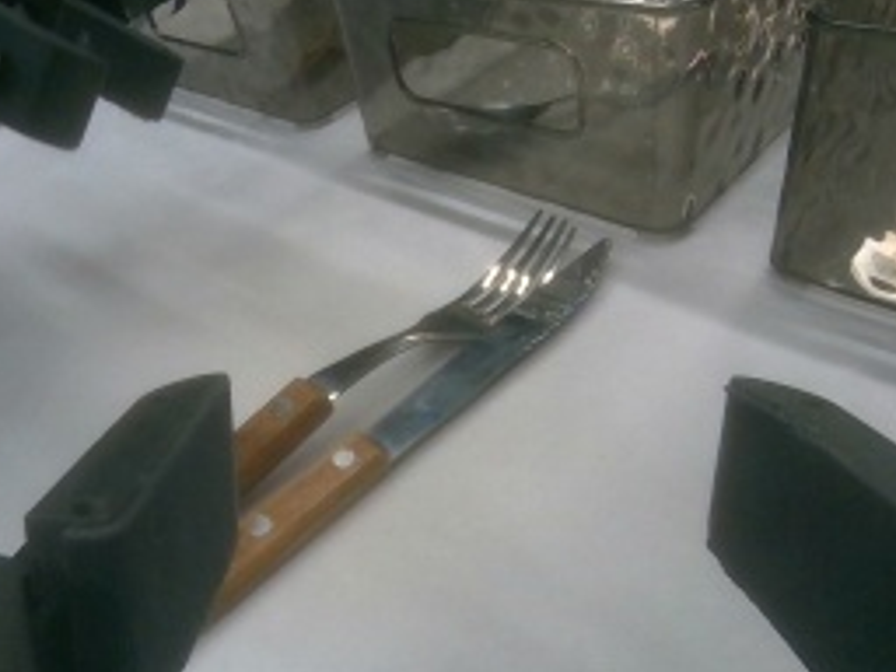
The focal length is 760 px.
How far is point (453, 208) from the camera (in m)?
0.291
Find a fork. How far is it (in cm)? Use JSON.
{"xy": [295, 414], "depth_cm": 19.8}
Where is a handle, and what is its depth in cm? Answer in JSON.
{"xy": [316, 498], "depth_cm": 19.0}
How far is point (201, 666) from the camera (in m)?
0.173
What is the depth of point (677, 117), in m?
0.224
